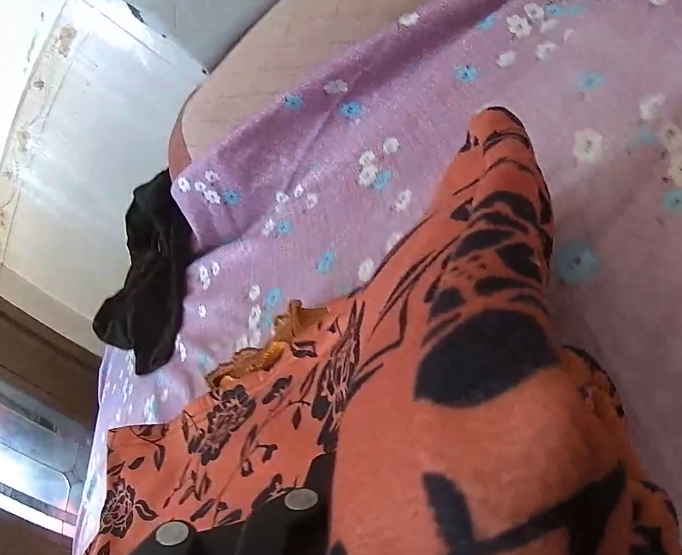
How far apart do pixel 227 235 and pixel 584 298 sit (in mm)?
540

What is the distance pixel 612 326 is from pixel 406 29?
0.381 metres

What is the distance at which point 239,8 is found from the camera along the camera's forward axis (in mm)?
545

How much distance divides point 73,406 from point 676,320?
140.2 centimetres

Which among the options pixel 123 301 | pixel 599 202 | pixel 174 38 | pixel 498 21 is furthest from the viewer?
pixel 123 301

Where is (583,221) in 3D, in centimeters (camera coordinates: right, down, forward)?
(12.4, -3.1, 19.4)

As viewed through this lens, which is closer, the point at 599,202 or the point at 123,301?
the point at 599,202

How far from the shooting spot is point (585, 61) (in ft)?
0.841

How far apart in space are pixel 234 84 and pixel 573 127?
0.455 meters

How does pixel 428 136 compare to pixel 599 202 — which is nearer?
pixel 599 202

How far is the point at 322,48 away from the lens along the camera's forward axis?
0.456 metres

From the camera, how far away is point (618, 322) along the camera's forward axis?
153mm

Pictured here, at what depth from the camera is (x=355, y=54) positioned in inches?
16.99

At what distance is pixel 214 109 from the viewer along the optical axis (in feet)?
1.823

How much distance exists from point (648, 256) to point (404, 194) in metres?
0.211

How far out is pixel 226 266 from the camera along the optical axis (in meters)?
0.550

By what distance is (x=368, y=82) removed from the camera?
17.83 inches

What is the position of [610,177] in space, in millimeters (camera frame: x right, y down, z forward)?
(144, -58, 194)

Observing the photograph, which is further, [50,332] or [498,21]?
[50,332]

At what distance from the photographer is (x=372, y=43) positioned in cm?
41.8

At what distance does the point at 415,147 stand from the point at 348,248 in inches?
4.39

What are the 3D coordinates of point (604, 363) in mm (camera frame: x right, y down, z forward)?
(108, 35, 149)

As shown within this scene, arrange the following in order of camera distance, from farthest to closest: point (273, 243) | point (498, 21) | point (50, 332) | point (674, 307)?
point (50, 332)
point (273, 243)
point (498, 21)
point (674, 307)
